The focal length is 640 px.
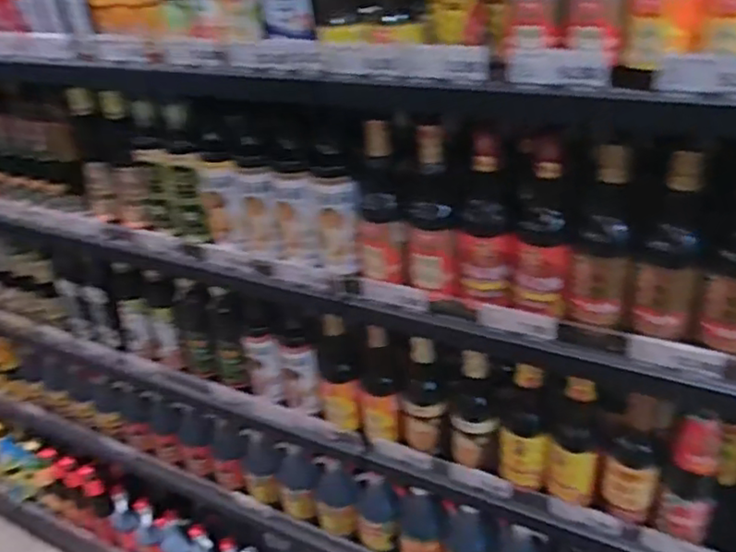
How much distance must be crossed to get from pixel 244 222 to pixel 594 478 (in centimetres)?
59.2

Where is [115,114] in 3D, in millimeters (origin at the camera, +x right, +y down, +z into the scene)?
(-377, -243, 959)

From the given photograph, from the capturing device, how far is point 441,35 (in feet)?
2.15

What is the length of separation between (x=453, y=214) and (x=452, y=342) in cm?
20.5

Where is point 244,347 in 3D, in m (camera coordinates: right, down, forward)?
(-0.205, 0.119, 1.061)

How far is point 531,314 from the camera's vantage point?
2.475ft

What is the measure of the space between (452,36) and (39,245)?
965 millimetres

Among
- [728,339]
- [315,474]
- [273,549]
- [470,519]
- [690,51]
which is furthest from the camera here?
[273,549]

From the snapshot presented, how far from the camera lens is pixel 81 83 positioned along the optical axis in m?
0.95

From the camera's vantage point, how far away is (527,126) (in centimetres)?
72.1

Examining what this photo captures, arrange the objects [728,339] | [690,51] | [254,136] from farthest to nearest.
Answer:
1. [254,136]
2. [728,339]
3. [690,51]

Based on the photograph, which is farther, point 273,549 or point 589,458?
point 273,549

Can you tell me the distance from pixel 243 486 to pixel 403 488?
0.38 m

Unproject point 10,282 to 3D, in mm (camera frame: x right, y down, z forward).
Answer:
(-744, 13, 1338)

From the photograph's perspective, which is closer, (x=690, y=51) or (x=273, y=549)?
(x=690, y=51)

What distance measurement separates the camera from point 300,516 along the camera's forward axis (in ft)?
4.08

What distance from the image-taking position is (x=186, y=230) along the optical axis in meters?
0.97

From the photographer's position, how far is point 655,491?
2.648 feet

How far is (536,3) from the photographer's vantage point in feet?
1.92

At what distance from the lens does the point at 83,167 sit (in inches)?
40.40

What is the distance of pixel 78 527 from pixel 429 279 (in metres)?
1.43

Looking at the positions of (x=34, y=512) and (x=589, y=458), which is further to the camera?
(x=34, y=512)

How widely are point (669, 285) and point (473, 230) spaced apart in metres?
0.22
